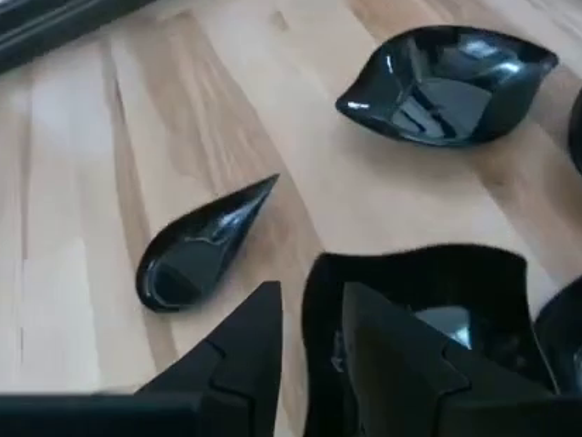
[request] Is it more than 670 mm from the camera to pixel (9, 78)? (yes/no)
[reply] No.
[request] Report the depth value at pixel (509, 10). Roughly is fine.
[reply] Approximately 280 mm.
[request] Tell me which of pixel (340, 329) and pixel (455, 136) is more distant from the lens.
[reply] Pixel (455, 136).
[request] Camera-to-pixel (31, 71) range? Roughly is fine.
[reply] Approximately 385 mm.
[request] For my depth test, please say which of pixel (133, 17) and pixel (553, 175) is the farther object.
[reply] Pixel (133, 17).
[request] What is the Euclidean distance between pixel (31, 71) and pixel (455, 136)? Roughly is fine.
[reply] Approximately 355 mm.
